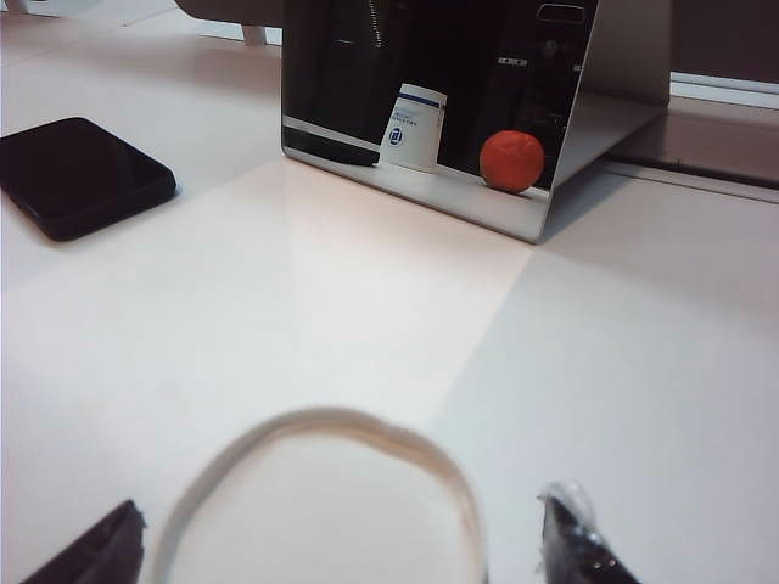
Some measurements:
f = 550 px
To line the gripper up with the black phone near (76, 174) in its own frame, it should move 19.9 cm to the left and 3.9 cm down.
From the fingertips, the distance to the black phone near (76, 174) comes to 33.8 cm.
